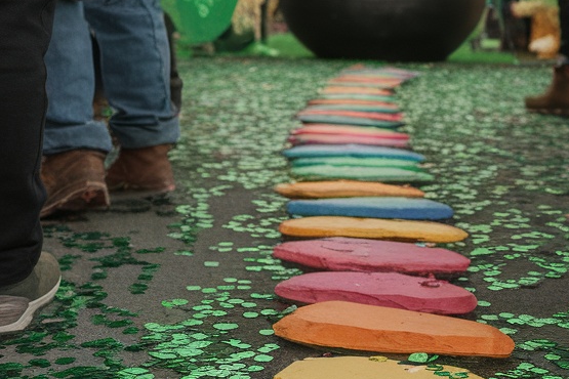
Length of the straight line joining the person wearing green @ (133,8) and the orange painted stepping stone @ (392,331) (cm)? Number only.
136
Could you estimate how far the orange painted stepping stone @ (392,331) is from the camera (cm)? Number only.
220
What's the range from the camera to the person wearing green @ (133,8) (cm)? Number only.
324
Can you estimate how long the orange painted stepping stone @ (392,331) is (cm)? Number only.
38
